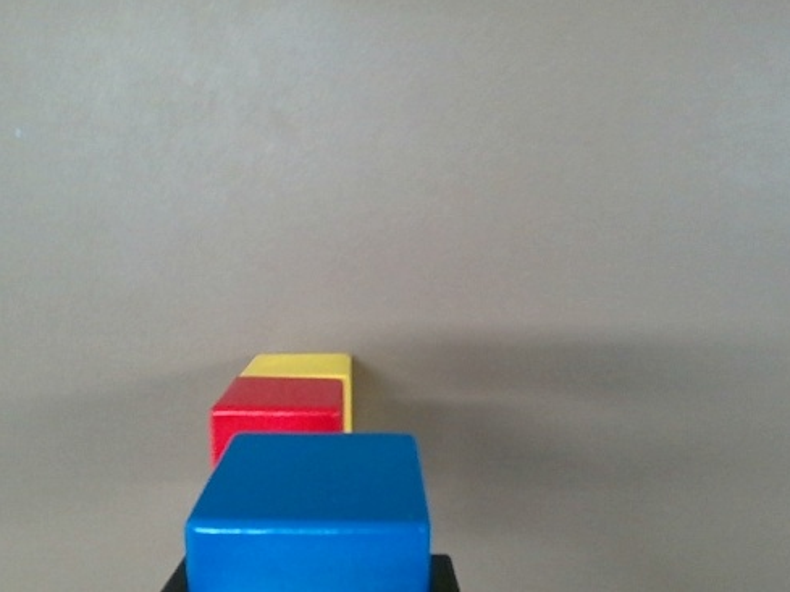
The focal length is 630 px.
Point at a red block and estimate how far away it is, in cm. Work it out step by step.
Position in the image: (256, 403)
Edges: (211, 424), (342, 390)
Size in pixels = sqrt((342 - 211)^2 + (424 - 390)^2) = 135 px
Real size: about 5.4 cm
Distance = focal length * real size / size in pixels = 630 * 5.4 / 135 = 25.2 cm
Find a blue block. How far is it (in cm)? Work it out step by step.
Position in the image: (310, 524)
Edges: (188, 577), (428, 577)
Size in pixels = 428 - 188 = 240 px
Real size: about 4.9 cm
Distance = focal length * real size / size in pixels = 630 * 4.9 / 240 = 12.9 cm
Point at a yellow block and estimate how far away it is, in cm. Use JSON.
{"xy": [270, 366], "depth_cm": 30.0}
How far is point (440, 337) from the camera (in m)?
0.324
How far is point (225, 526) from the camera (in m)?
0.126
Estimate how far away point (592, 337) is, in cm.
32.3
